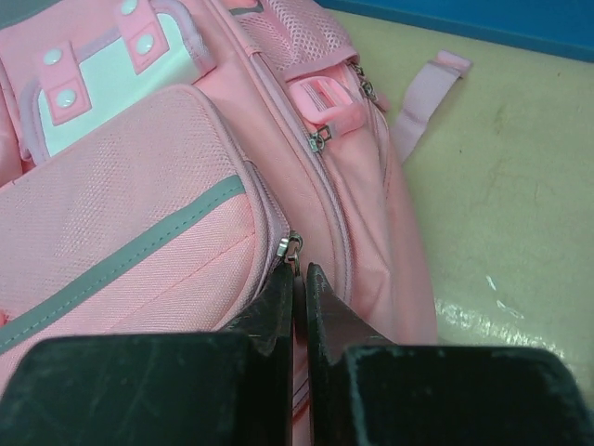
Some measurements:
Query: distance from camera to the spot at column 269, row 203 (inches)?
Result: 5.4
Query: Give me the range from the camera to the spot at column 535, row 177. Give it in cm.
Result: 24.0
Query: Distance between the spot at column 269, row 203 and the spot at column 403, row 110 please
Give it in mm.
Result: 176
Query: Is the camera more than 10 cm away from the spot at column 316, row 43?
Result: yep
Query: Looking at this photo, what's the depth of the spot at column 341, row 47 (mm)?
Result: 216
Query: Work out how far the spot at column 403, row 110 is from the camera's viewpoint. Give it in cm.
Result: 26.9
